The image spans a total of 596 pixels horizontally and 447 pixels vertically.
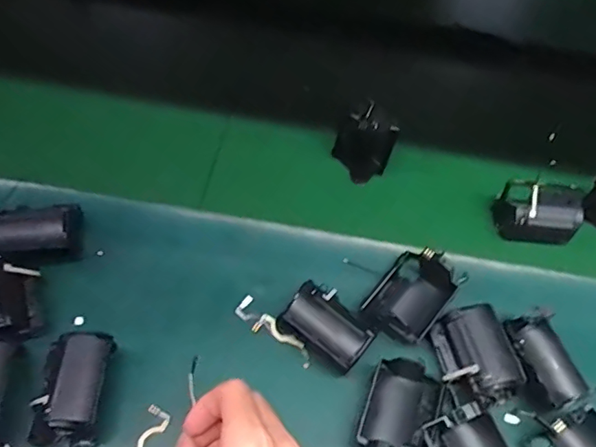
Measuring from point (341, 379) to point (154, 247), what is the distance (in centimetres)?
18.7

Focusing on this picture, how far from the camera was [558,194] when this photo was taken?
1.522 ft

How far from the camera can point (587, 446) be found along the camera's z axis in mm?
375

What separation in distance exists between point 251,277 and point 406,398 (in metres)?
0.154

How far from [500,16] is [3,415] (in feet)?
3.016

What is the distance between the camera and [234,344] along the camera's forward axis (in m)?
0.405

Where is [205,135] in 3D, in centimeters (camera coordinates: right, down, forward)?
(-9.3, -8.8, 51.4)

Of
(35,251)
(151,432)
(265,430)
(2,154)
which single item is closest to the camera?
(265,430)

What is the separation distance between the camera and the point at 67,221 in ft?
1.343

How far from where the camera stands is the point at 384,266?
17.49 inches

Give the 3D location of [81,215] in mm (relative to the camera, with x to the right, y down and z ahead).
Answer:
(-180, -7, 428)

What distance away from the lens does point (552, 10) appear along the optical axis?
2.990 ft

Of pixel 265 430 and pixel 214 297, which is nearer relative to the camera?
pixel 265 430

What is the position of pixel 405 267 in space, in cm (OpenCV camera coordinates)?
(9.3, 3.8, 44.1)

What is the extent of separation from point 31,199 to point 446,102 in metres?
0.502

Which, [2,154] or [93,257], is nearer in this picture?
[93,257]

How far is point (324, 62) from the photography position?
871mm

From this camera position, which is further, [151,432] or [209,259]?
[209,259]

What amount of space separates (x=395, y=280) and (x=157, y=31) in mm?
680

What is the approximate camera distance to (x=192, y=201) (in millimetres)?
536

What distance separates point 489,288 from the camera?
442mm

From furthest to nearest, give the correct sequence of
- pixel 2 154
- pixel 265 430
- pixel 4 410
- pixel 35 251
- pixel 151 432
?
pixel 2 154
pixel 35 251
pixel 151 432
pixel 4 410
pixel 265 430

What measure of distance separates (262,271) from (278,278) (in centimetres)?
1.4
